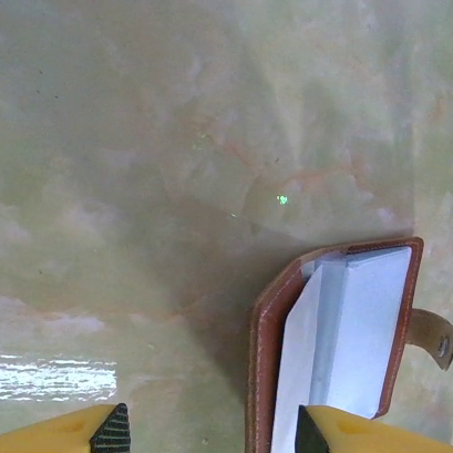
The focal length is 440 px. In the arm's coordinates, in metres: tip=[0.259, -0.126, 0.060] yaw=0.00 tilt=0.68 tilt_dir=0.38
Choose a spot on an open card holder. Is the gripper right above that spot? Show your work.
Open card holder: at (351, 319)
Going straight down, the gripper lands at: (114, 323)
Offset right in the image ≈ 0.100 m
Offset up in the image ≈ -0.017 m
Image right, in the arm's axes = (cos(yaw), sin(yaw)) = (cos(0.00), sin(0.00)) = (1.000, 0.000)
Image up, in the arm's axes = (-sin(yaw), cos(yaw)) = (0.000, 1.000)
Move = offset right * image right + offset up * image up = 0.100 * (1.000, 0.000) + (-0.017) * (0.000, 1.000) = (0.100, -0.017) m
New position = tip + move = (0.259, -0.126) + (0.100, -0.017) = (0.359, -0.143) m
Distance to move = sqrt(0.100^2 + (-0.017)^2) = 0.101 m
Lined up (within 0.02 m)? 0.101 >= 0.02, so no
